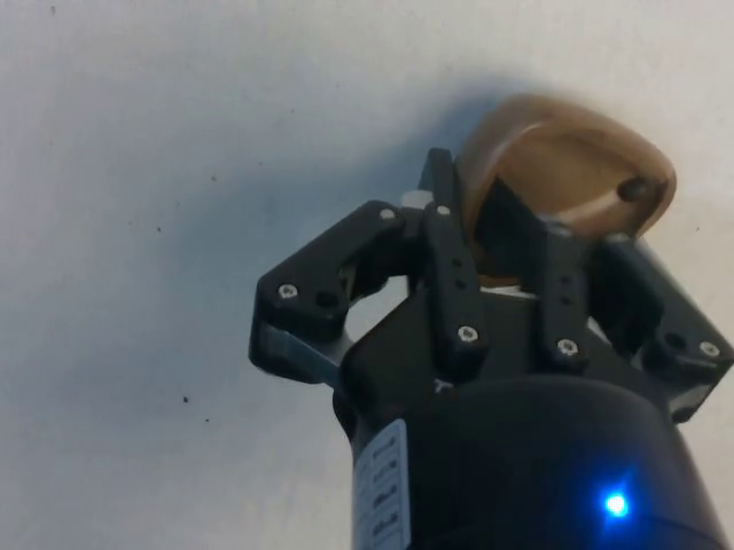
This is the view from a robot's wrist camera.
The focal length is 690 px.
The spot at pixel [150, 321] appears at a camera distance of 13.4 in.
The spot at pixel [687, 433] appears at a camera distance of 14.9 in.
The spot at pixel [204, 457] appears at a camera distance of 15.8 in.
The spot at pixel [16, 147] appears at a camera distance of 11.3 in.
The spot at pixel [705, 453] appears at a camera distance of 15.2 in.
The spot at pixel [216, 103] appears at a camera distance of 10.8 in.
